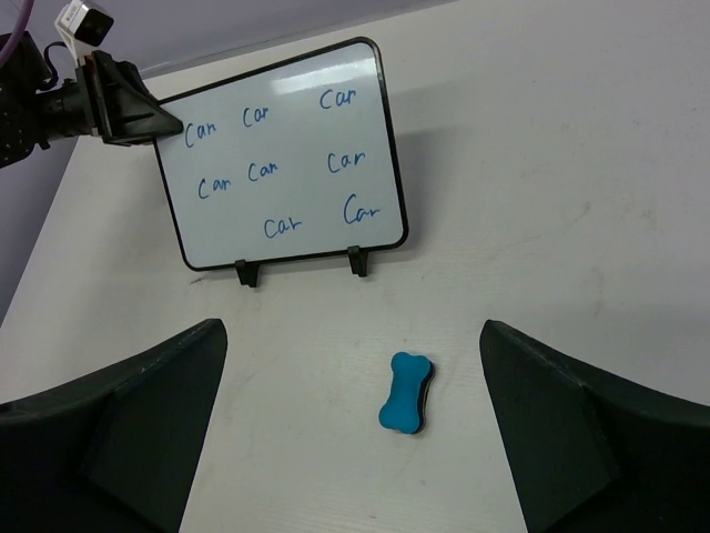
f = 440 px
fingertip distance (the whiteboard at (280, 171)):
14.3 inches
sideways offset of the handwriting at (361, 213) from fingertips:
0.5 inches to the right
required lateral move for the blue eraser at (413, 371):
right
